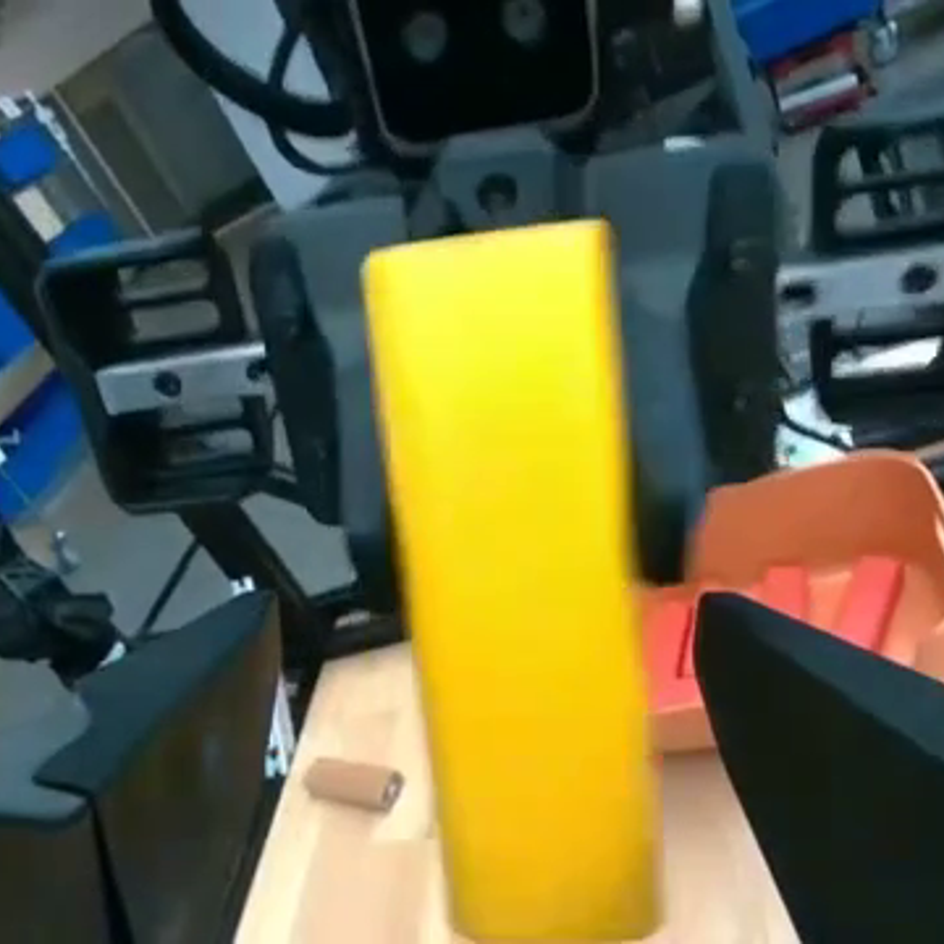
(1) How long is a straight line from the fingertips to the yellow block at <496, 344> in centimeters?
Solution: 4.0 cm
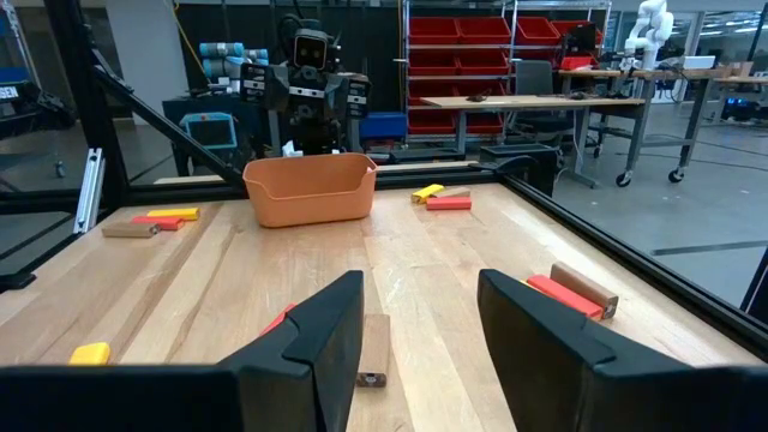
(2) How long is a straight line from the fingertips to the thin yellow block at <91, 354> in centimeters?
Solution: 34.0 cm
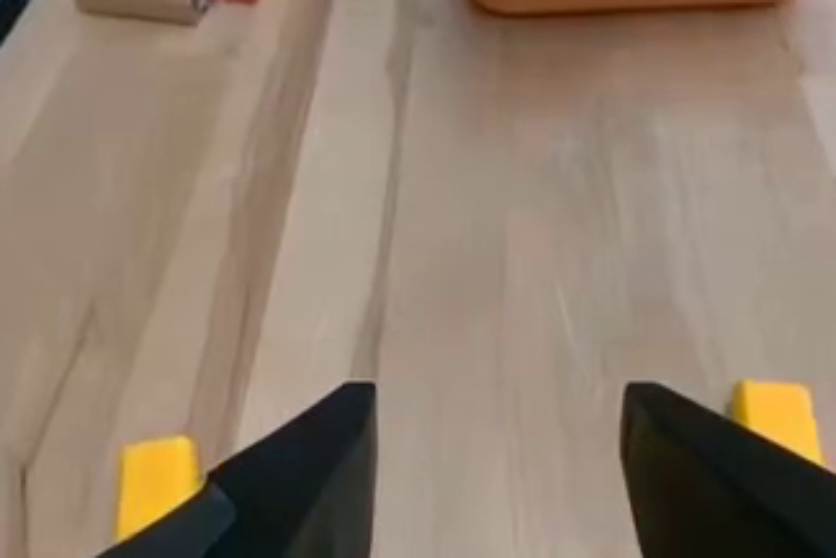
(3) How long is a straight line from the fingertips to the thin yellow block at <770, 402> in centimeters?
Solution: 19.1 cm
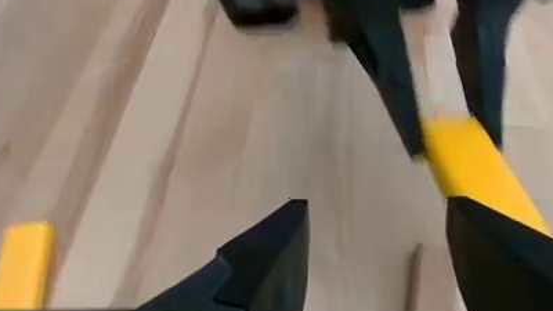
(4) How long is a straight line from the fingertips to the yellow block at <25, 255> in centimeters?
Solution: 23.7 cm
